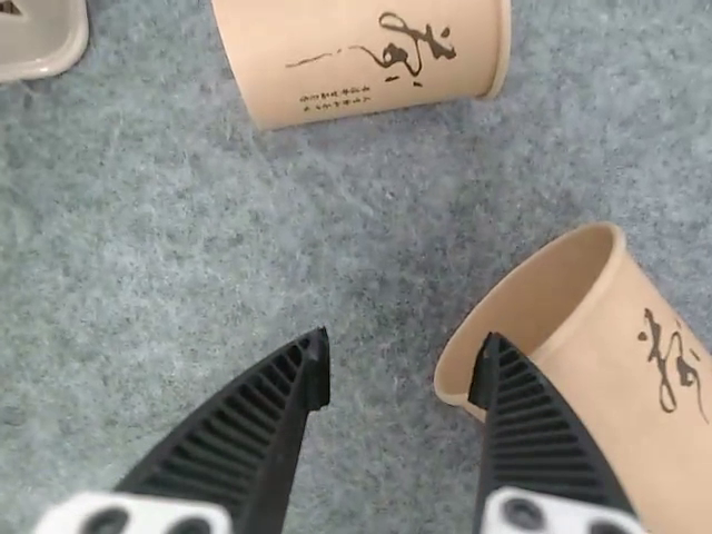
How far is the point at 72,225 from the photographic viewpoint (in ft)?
0.629

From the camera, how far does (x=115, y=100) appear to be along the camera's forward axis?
201mm

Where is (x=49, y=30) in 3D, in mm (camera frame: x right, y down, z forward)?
(-118, -88, 186)

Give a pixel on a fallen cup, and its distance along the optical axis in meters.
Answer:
(601, 335), 0.125 meters

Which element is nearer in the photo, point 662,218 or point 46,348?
point 46,348

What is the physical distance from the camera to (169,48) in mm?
207

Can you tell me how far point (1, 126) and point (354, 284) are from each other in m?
0.152

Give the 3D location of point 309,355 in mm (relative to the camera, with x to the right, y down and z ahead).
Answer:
(-14, 22, 123)

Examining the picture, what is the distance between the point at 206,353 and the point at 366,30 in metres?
0.124

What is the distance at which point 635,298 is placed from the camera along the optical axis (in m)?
0.132

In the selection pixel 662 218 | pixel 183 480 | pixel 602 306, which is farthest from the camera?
pixel 662 218

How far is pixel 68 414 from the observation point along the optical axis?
7.04 inches

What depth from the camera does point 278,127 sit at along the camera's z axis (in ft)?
0.602

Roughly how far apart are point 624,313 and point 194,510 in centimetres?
10.8

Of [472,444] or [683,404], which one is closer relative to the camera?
[683,404]

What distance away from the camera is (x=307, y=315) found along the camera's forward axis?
19.0 centimetres

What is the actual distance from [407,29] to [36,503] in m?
0.200

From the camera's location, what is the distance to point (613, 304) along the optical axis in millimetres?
127
